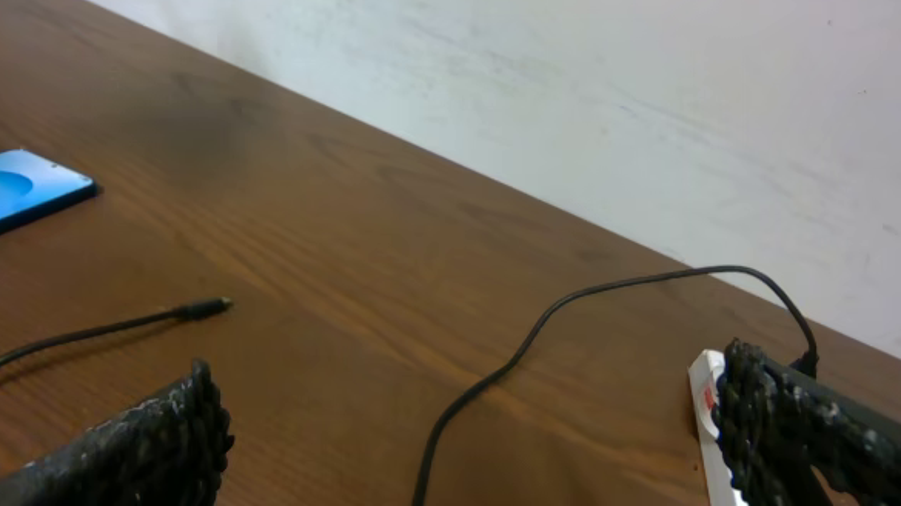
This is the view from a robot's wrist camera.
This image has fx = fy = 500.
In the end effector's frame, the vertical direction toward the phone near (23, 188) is down.
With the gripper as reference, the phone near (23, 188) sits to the left.
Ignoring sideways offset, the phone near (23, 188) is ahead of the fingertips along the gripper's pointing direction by 24.7 cm.
